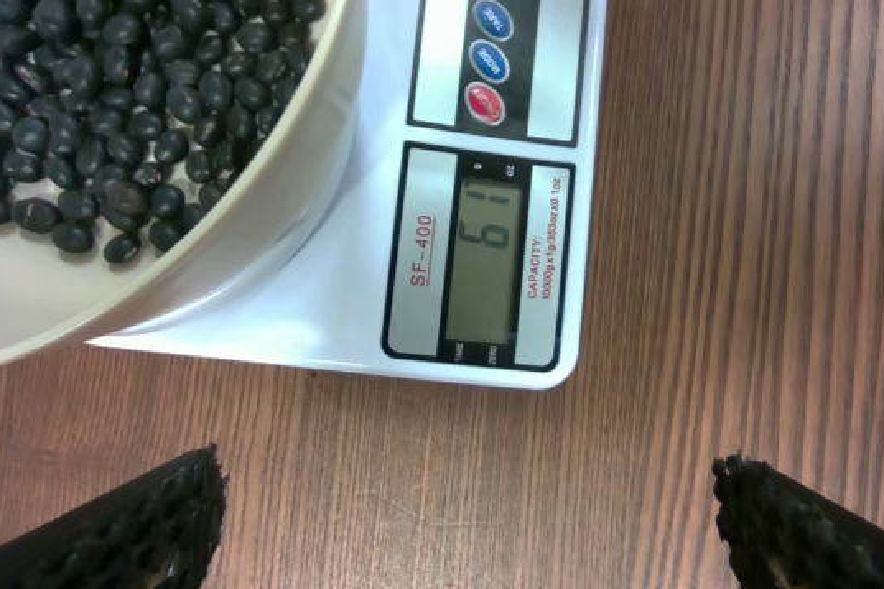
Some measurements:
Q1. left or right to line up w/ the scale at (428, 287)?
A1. left

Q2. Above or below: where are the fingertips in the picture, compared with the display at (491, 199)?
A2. below

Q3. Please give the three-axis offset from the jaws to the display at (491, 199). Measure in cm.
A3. 0.3 cm right, 2.5 cm up, 9.4 cm forward

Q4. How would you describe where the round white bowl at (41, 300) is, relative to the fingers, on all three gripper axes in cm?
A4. 11.3 cm left, 1.1 cm up, 5.0 cm forward

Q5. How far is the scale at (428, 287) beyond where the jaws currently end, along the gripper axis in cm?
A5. about 7.8 cm

